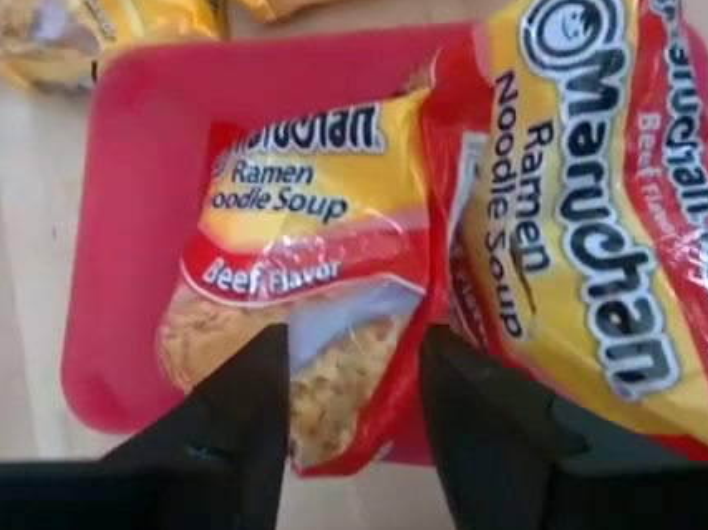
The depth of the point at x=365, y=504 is 8.5 in.
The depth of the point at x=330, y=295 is 5.4 in.
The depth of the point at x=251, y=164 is 6.2 in.
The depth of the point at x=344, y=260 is 5.4 in.
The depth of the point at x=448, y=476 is 3.7 in.
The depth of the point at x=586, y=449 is 2.5 in.
